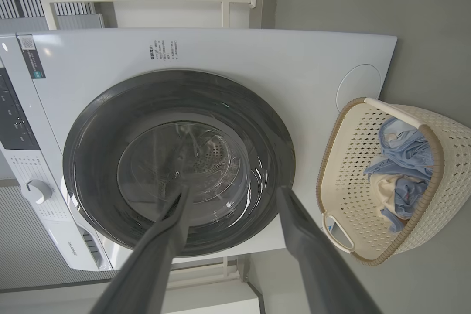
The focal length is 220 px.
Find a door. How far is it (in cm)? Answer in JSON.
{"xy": [93, 144], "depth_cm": 37.6}
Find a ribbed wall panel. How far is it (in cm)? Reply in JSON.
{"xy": [2, 236], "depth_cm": 166.6}
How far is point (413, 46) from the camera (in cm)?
39.7
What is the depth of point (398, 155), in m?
0.352
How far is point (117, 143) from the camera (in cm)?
40.6
